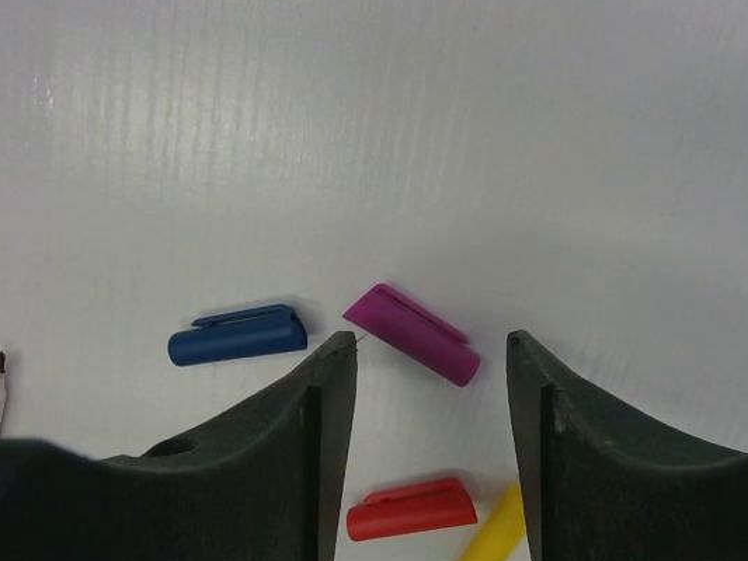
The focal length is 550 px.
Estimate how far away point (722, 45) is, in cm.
14.5
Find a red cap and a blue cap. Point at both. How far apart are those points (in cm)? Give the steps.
Red cap: at (439, 504), depth: about 17.4 cm
Blue cap: at (261, 331), depth: about 16.3 cm
Difference in the image plane: about 7.7 cm
Depth difference = 17.4 - 16.3 = 1.1 cm
Distance = sqrt(difference in the image plane^2 + depth difference^2) = sqrt(7.7^2 + 1.1^2) = 7.8 cm
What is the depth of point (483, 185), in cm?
15.7
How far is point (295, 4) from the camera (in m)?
0.15
